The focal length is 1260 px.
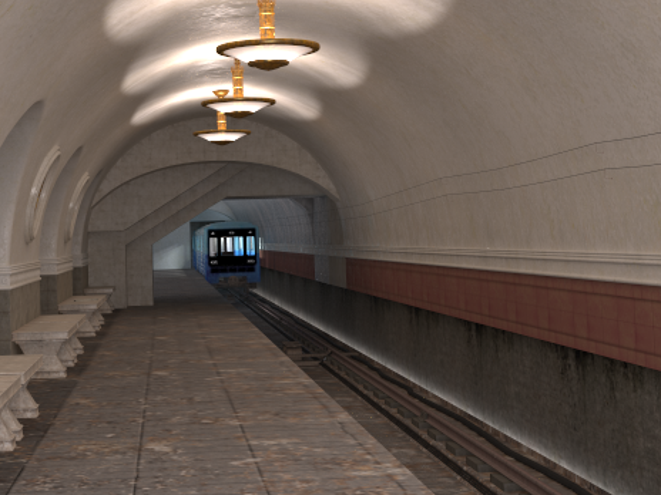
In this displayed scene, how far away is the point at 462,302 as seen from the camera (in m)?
17.0

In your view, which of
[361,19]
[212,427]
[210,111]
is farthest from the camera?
[210,111]

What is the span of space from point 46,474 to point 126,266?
20.1 metres

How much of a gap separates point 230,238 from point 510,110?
37.4 meters

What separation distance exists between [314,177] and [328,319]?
6.03 m

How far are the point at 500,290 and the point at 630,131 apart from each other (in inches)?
200

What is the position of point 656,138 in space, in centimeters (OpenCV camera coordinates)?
(247, -84, 975)

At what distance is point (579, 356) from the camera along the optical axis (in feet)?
41.5

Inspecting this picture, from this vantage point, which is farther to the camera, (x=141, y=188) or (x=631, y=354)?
(x=141, y=188)

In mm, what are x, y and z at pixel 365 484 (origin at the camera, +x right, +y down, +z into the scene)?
(197, 1368, 7522)

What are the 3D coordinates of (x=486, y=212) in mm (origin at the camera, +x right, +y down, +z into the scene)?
(1862, -428, 15295)

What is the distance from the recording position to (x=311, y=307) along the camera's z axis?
35238mm

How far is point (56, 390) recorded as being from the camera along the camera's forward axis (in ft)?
41.2

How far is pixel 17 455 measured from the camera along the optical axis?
8751 mm

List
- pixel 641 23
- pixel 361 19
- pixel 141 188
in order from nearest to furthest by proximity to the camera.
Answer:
pixel 641 23 → pixel 361 19 → pixel 141 188

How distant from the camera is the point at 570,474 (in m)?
12.9

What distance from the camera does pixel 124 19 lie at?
12.0 m

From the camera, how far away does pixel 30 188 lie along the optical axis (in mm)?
14449

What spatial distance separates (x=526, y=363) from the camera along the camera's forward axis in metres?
14.5

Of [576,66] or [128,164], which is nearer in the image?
[576,66]

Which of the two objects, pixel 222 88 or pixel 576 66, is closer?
pixel 576 66

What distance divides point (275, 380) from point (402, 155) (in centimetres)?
653

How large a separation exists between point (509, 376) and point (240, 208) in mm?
41682
